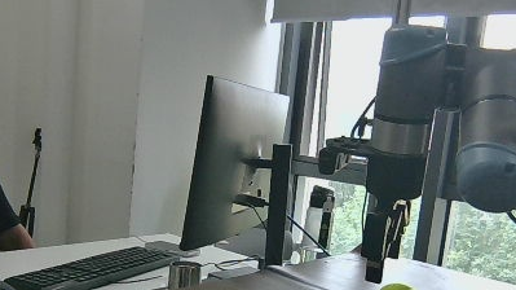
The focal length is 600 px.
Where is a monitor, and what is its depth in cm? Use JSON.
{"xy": [242, 117], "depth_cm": 119.7}
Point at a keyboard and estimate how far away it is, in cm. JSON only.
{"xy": [52, 282], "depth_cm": 121.8}
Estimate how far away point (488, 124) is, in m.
0.62
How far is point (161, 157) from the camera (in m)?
2.58
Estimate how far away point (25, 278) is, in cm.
122.5
